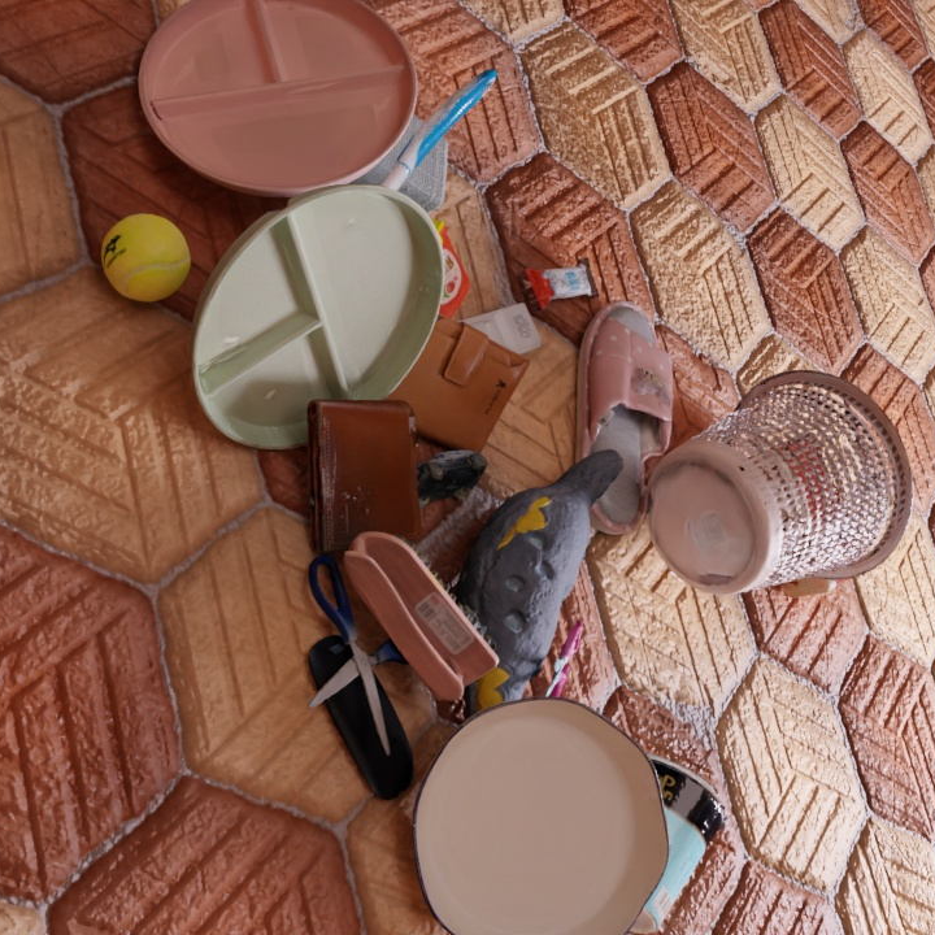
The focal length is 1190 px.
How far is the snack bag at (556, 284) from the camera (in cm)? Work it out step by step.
Edge pixels: (525, 291), (591, 274)
True span ≈ 7.1 cm
Apparent span = √((591 - 525)² + (291 - 274)²) = 68 px
Distance = focal length × true span / apparent span = 1190 × 7.1 / 68 = 124.2 cm
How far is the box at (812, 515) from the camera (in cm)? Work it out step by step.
Edge pixels: (815, 427), (815, 582)
True span ≈ 17.4 cm
Apparent span = 582 - 427 = 155 px
Distance = focal length × true span / apparent span = 1190 × 17.4 / 155 = 133.6 cm
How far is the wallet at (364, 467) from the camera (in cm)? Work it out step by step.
Edge pixels: (343, 400), (343, 551)
True span ≈ 12.4 cm
Apparent span = 551 - 400 = 151 px
Distance = focal length × true span / apparent span = 1190 × 12.4 / 151 = 97.7 cm
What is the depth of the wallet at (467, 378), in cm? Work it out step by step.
Edge pixels: (488, 337), (427, 438)
True span ≈ 10.5 cm
Apparent span = √((488 - 427)² + (438 - 337)²) = 118 px
Distance = focal length × true span / apparent span = 1190 × 10.5 / 118 = 105.9 cm
